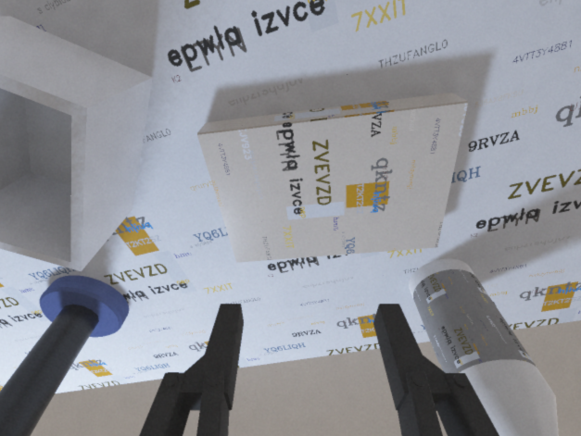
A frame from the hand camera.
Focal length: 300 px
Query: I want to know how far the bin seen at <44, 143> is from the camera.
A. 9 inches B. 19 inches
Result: A.
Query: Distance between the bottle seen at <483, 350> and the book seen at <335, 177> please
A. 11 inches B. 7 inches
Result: B.
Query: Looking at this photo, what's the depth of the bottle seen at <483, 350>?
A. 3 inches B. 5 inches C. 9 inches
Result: C.
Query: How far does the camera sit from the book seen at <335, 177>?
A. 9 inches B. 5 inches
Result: A.
